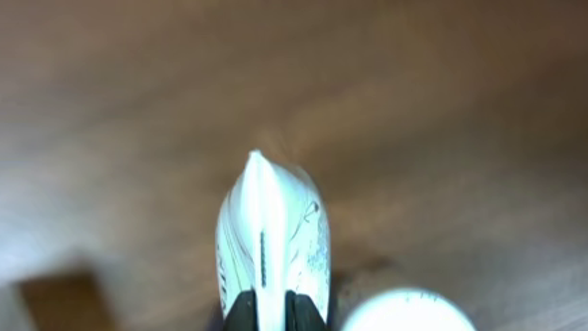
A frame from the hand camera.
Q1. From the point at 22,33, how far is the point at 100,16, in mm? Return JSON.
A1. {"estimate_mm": 62}

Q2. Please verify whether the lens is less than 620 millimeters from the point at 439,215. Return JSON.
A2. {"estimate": true}

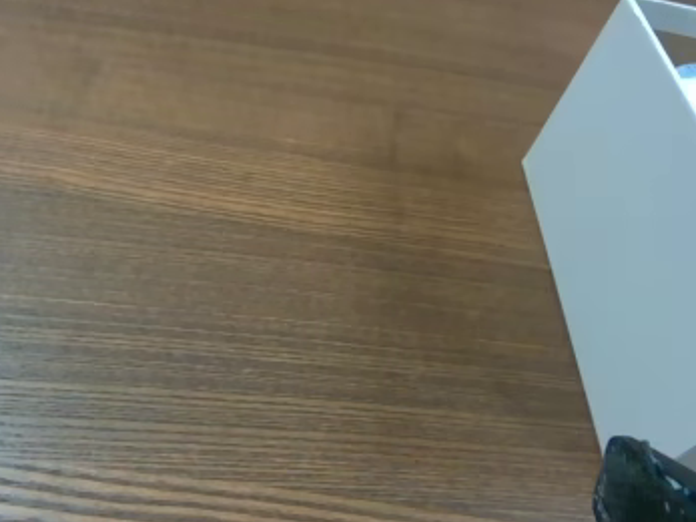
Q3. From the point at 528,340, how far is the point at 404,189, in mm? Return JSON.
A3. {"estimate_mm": 95}

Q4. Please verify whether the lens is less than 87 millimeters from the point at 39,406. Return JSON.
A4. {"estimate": false}

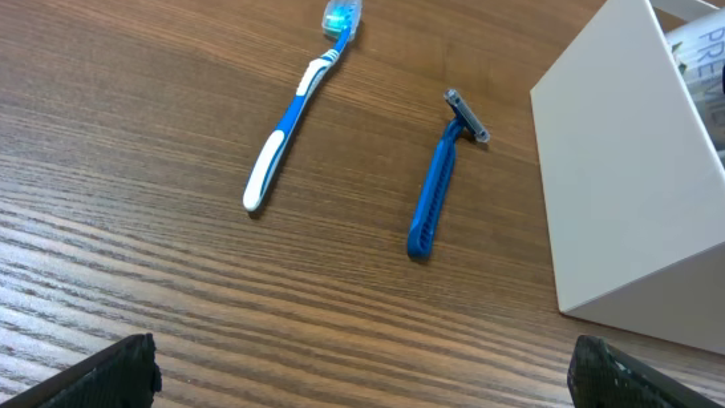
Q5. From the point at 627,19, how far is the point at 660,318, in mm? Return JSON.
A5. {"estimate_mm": 168}

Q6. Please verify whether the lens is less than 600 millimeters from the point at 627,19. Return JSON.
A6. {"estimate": true}

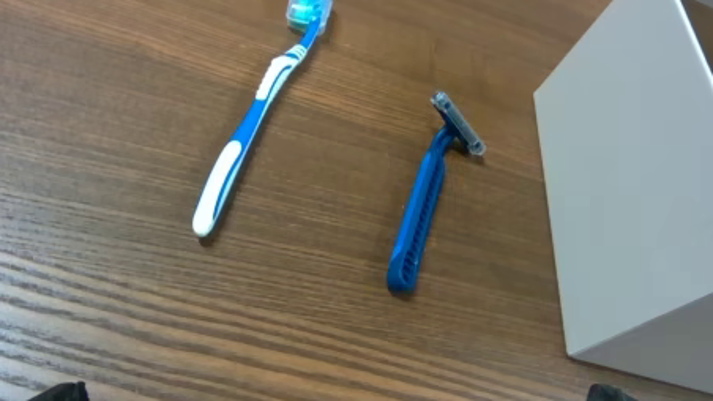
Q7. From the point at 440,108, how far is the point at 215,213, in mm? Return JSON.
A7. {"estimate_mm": 135}

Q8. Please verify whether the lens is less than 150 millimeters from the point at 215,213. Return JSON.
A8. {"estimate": false}

